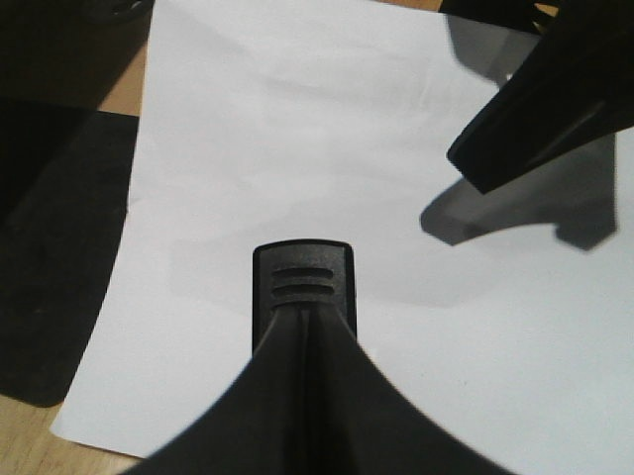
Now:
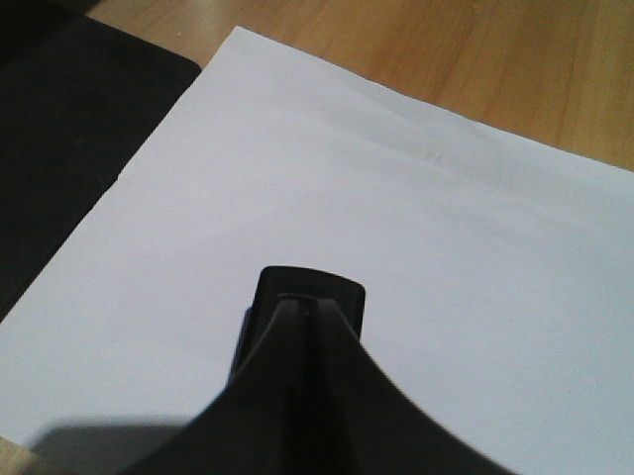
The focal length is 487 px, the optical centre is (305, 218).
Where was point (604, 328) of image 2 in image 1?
[580, 255]
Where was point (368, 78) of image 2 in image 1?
[339, 102]
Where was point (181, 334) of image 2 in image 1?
[228, 340]
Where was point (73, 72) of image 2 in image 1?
[100, 158]
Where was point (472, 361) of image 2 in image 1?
[470, 308]
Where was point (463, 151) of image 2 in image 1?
[431, 141]
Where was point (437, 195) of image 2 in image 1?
[415, 182]
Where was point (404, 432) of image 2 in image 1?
on the gripper
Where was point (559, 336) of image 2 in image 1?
[542, 272]
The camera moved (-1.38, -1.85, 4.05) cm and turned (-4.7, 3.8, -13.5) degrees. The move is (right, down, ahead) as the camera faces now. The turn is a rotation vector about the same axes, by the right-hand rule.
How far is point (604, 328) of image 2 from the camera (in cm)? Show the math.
In image 1: (580, 255)
Lens distortion: small
Corrected for the turn = (580, 255) rotated by (4.7, -3.8, 13.5) degrees = (526, 272)
Parallax in x = 526 - 604 = -78 px
Pixels from centre = 526 - 305 = 221 px
Depth = (focal length * move right - pixels from centre * move ahead) / parallax = (487 * (-1.38) - 221 * 4.05) / (-78) = (-672.06 - 895.05) / (-78) = -1567.11 / (-78) = 20.1 cm
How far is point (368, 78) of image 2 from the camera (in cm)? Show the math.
In image 1: (339, 102)
Lens distortion: small
Corrected for the turn = (339, 102) rotated by (4.7, -3.8, 13.5) degrees = (339, 67)
Parallax in x = 339 - 368 = -29 px
Pixels from centre = 339 - 305 = 34 px
Depth = (focal length * move right - pixels from centre * move ahead) / parallax = (487 * (-1.38) - 34 * 4.05) / (-29) = (-672.06 - 137.7) / (-29) = -809.76 / (-29) = 27.9 cm
